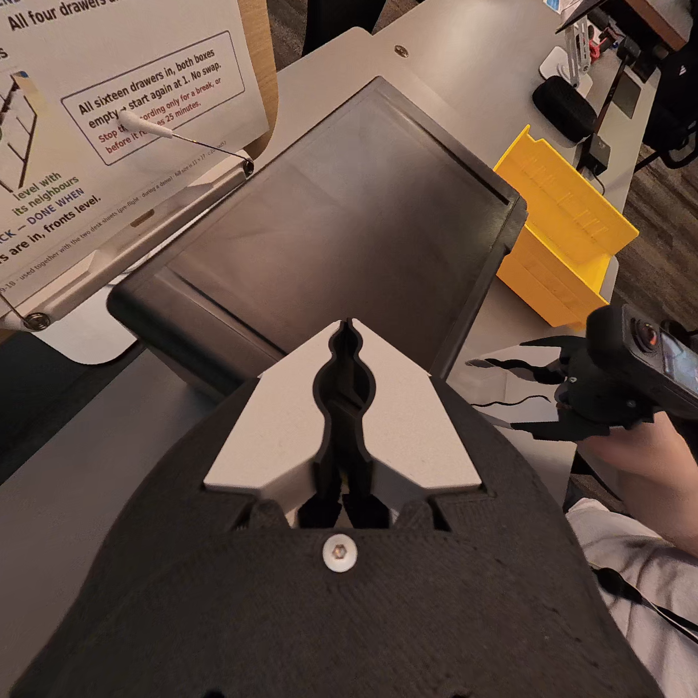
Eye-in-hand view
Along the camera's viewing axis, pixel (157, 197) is 21.2 cm out.
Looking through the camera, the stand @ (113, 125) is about 17.5 cm away.
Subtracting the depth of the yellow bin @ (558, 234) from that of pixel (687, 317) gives 146.9 cm.
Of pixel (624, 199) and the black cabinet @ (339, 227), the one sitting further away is pixel (624, 199).
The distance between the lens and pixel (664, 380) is 19.1 cm.
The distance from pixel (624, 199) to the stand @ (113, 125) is 115.0 cm.
